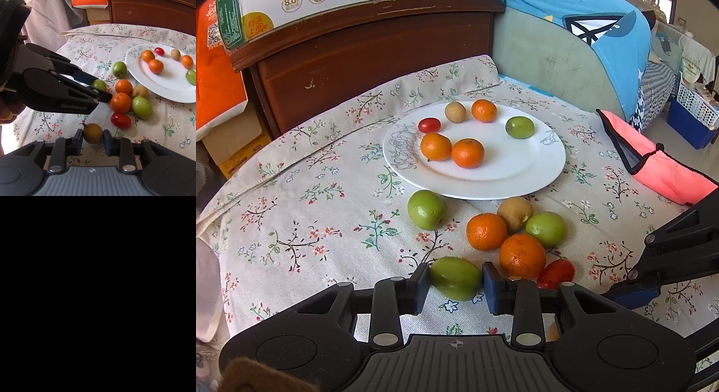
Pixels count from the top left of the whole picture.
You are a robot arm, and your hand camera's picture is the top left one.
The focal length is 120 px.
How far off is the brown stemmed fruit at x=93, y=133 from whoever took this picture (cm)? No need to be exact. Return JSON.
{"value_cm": 13}
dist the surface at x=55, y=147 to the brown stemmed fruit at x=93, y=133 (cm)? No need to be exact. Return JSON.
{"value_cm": 6}
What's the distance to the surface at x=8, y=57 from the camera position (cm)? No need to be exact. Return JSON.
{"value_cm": 7}
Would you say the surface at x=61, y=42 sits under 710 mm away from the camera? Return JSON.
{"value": true}
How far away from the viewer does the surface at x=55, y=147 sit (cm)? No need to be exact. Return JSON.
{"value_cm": 8}
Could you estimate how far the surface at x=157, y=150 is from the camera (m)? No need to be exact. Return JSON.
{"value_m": 0.07}
